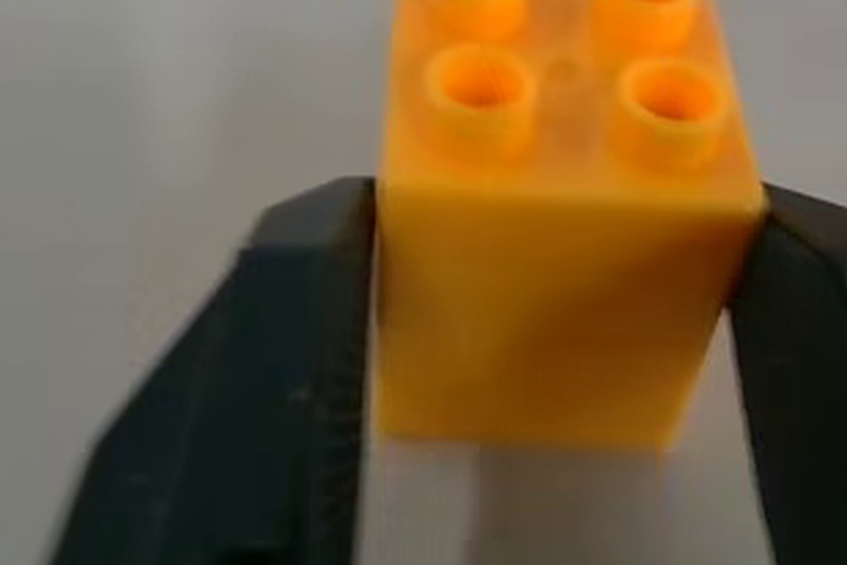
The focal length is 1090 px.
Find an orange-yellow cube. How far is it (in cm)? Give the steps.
Location: (568, 198)
Endpoints: (379, 186), (762, 208)
Span in pixels = √((762 - 379)² + (208 - 186)²) = 384 px
True span ≈ 3.1 cm
Distance from the camera = focal length × true span / span in pixels = 1090 × 3.1 / 384 = 8.8 cm
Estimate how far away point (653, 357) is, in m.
0.103
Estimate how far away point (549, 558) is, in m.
0.094
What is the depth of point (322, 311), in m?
0.075
